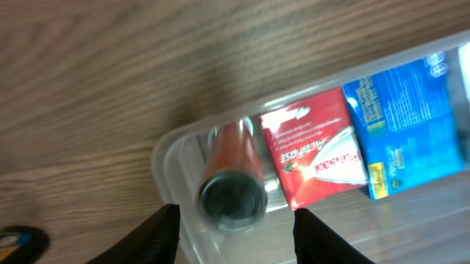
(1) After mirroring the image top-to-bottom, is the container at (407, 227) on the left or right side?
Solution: Right.
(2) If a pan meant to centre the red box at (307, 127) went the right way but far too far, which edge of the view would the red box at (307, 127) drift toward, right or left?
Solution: Left.
